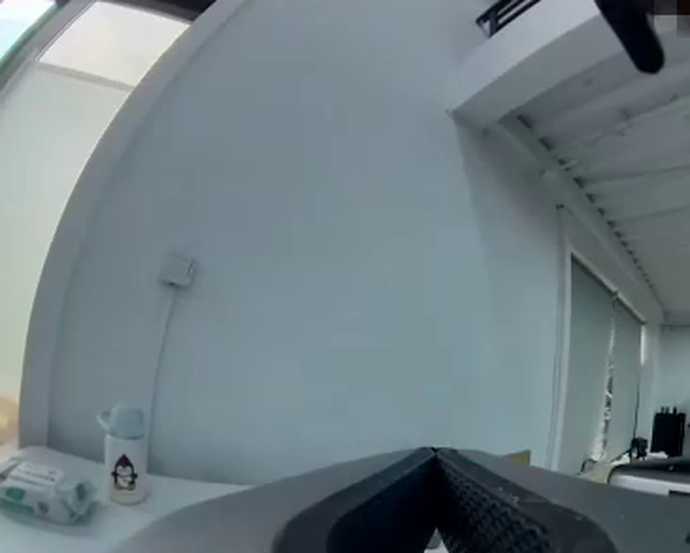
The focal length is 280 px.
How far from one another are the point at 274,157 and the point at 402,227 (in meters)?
0.512

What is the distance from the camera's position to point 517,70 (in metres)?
1.002

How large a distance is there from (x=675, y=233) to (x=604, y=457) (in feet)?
9.110

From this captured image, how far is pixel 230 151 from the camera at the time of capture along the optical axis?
2.885 ft

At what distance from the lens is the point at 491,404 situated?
3.607 ft

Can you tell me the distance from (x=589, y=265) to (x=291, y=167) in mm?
2897

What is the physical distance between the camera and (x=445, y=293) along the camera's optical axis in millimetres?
1109

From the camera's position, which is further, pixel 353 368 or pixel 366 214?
pixel 366 214

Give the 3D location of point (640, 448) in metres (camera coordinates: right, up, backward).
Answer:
(4.315, -2.575, -2.295)

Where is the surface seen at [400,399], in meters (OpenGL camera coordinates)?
(0.183, -0.435, -0.936)

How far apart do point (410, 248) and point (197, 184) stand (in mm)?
742

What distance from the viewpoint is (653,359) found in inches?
107.62

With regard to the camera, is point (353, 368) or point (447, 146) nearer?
point (353, 368)

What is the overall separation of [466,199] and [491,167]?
0.356 m

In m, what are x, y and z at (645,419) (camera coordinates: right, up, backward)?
(4.679, -2.247, -2.524)

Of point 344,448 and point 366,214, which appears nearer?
point 344,448

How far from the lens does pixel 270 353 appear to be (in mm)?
815

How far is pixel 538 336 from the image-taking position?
4.441 ft

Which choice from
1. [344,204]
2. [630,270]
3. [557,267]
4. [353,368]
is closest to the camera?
[353,368]

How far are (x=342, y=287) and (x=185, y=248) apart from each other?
472 millimetres

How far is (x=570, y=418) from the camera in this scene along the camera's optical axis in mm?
1746

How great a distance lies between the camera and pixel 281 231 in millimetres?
898

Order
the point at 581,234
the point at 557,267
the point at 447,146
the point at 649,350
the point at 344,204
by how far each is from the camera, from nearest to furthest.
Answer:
the point at 344,204 < the point at 447,146 < the point at 557,267 < the point at 581,234 < the point at 649,350
